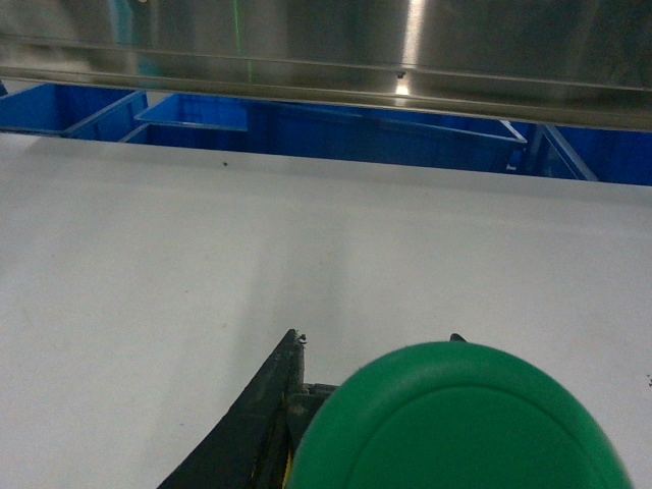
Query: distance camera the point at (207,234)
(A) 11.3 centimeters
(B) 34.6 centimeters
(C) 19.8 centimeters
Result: (B)
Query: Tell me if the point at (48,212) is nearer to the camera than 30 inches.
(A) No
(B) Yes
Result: (B)
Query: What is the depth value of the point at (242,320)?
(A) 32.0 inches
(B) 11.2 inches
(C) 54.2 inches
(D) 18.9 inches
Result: (B)
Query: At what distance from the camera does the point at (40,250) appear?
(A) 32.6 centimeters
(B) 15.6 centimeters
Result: (A)
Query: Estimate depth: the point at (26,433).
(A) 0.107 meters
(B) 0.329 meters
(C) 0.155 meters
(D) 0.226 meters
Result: (D)
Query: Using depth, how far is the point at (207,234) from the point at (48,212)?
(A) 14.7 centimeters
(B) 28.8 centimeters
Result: (A)
